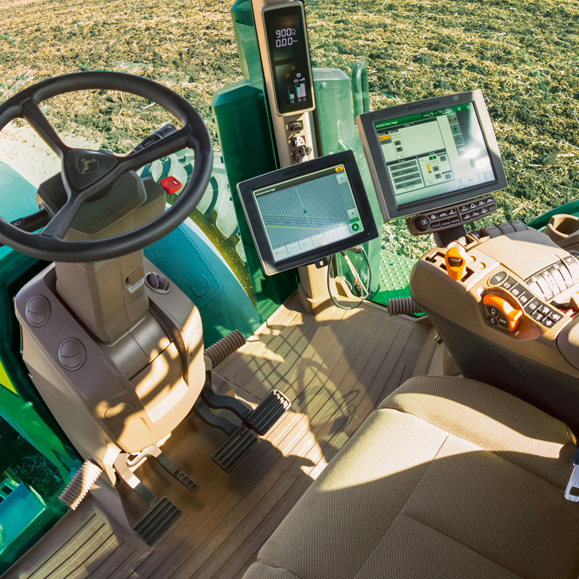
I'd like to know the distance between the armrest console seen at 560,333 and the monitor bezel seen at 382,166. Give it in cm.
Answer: 50.7 cm
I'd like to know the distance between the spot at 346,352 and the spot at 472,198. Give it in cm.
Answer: 58.7 cm
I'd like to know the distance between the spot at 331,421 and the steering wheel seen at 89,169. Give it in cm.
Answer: 93.5 cm
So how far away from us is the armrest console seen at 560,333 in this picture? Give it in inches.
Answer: 44.3 in
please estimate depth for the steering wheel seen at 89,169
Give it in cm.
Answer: 95.8 cm
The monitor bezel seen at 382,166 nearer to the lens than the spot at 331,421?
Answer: yes
